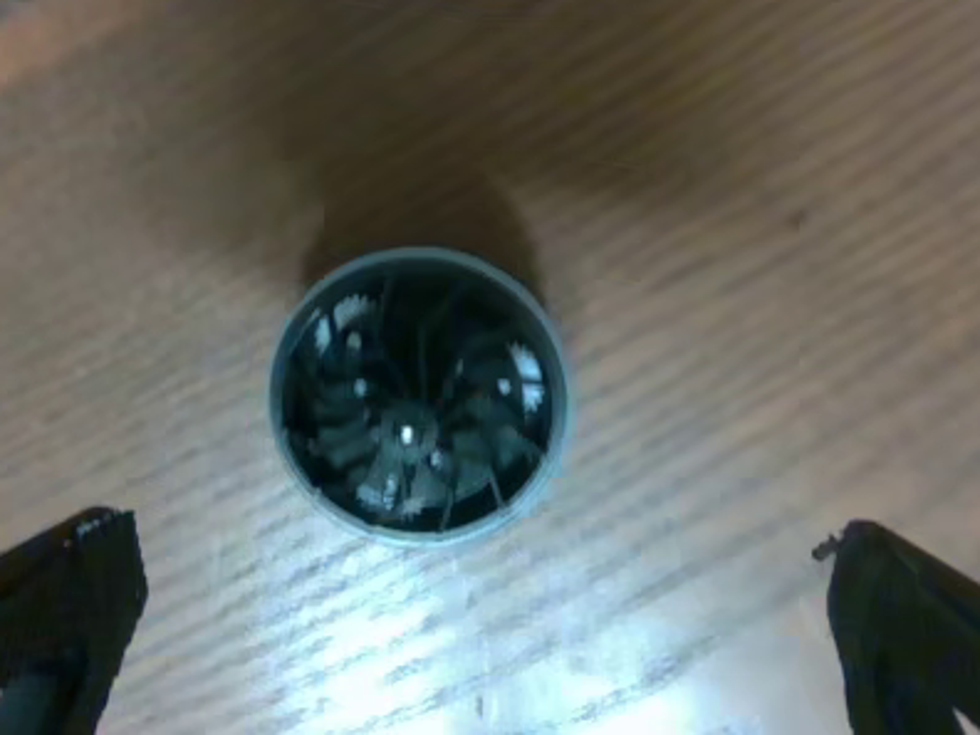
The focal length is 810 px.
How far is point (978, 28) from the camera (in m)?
0.149
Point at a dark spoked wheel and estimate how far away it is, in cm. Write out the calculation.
Pixel: (419, 392)
Opposite edges: (272, 417), (566, 375)
Apparent size = √((566 − 272)² + (417 − 375)²) = 297 px
Physical size ≈ 5.0 cm
Depth = focal length × physical size / apparent size = 810 × 5.0 / 297 = 13.6 cm
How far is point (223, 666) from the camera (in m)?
0.167
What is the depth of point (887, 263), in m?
0.155
